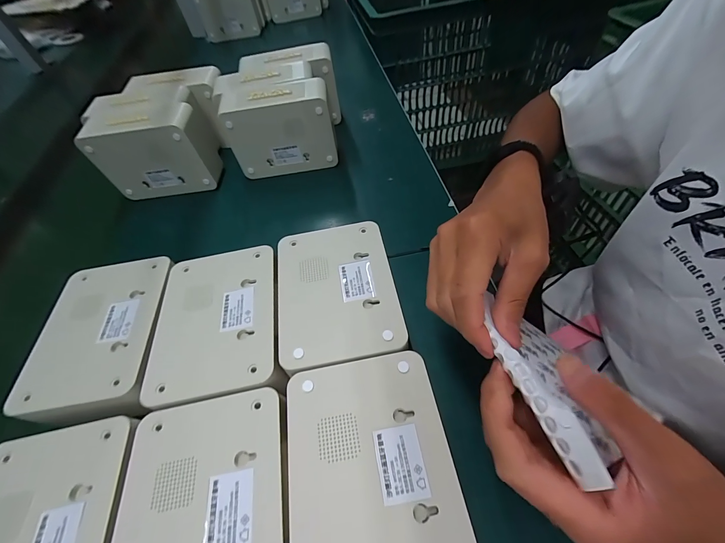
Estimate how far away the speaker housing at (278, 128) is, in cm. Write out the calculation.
Opposite edges: (226, 138), (332, 122)
Physical span ≈ 15.4 cm
Apparent span = √((332 - 226)² + (138 - 122)²) = 107 px
Focal length ≈ 310 px
Distance from the camera = focal length × physical span / apparent span = 310 × 15.4 / 107 = 44.6 cm
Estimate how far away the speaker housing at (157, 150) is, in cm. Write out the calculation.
Opposite edges: (75, 142), (220, 142)
Physical span ≈ 21.4 cm
Apparent span = 220 - 75 = 145 px
Distance from the camera = focal length × physical span / apparent span = 310 × 21.4 / 145 = 45.8 cm
